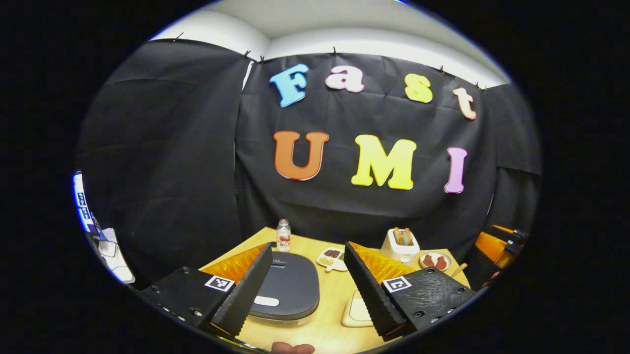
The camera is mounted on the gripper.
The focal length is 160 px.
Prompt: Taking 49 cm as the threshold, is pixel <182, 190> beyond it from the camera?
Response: Yes.

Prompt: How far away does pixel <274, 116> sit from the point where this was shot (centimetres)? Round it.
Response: 88

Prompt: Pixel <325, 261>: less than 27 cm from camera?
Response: No.

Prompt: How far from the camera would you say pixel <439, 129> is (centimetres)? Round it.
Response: 64

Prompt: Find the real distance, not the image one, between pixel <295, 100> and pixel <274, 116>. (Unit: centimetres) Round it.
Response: 17

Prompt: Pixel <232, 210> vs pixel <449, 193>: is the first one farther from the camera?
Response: Yes.

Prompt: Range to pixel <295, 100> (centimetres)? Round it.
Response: 84

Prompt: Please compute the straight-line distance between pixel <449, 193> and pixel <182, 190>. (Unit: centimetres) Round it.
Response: 150

